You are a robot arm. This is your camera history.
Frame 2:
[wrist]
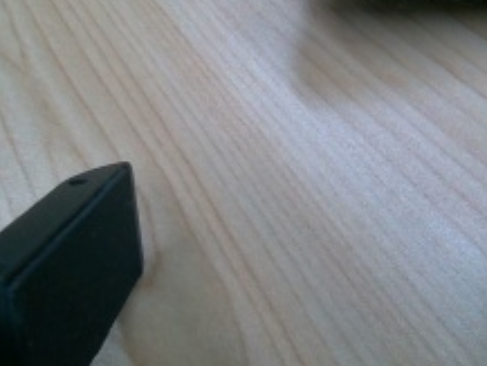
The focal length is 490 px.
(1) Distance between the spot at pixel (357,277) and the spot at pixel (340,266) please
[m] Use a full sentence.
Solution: The segment joining the spot at pixel (357,277) and the spot at pixel (340,266) has a length of 0.004 metres.
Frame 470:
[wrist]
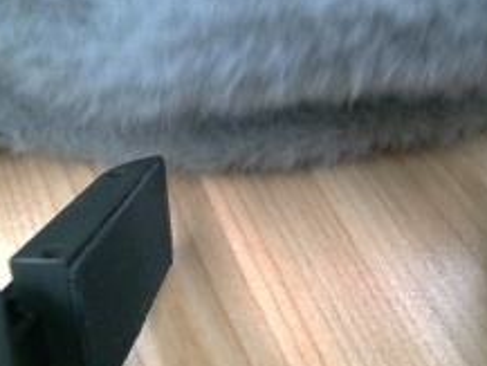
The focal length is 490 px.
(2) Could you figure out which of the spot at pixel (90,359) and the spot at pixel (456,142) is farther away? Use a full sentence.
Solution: Of the spot at pixel (90,359) and the spot at pixel (456,142), the one sitting further away is the spot at pixel (456,142).
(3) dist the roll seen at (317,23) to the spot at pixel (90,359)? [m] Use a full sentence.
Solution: As the crow flies, the roll seen at (317,23) to the spot at pixel (90,359) is 0.062 metres.
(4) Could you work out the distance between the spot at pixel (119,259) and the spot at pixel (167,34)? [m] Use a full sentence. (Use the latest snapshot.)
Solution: The actual distance between the spot at pixel (119,259) and the spot at pixel (167,34) is close to 0.038 metres.
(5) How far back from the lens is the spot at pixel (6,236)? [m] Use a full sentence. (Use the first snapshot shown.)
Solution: Measured from the camera, the spot at pixel (6,236) is 0.068 metres away.
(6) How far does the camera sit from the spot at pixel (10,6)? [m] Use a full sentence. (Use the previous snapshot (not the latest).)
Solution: Looking through the camera, the spot at pixel (10,6) is about 0.139 metres away.
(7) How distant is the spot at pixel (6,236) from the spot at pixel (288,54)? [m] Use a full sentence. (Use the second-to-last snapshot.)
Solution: The vector from the spot at pixel (288,54) to the spot at pixel (6,236) has a length of 0.079 metres.
